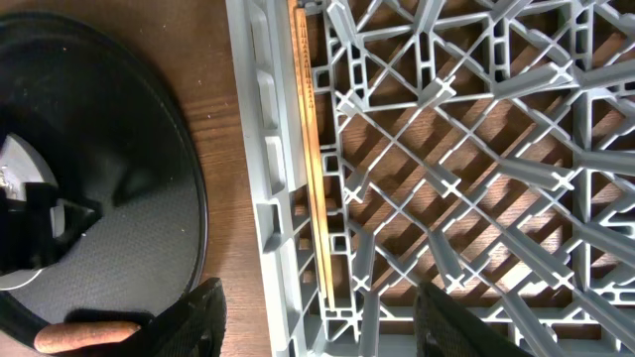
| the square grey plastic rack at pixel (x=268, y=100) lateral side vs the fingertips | Left |
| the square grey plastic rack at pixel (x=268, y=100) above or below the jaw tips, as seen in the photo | Above |
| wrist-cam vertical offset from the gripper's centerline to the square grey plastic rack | 1.2 in up |
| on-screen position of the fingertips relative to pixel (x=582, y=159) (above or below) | Below |
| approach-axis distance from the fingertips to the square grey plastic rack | 5.3 in |
